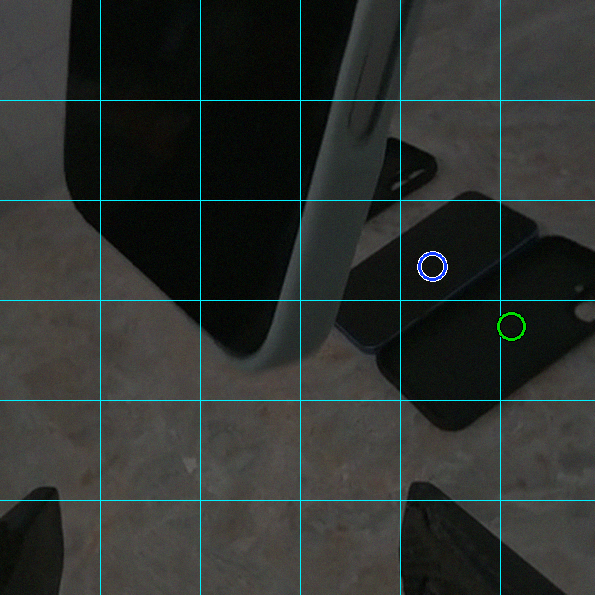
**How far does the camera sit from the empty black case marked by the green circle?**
about 39.3 cm

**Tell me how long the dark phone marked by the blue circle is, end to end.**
about 14.9 cm

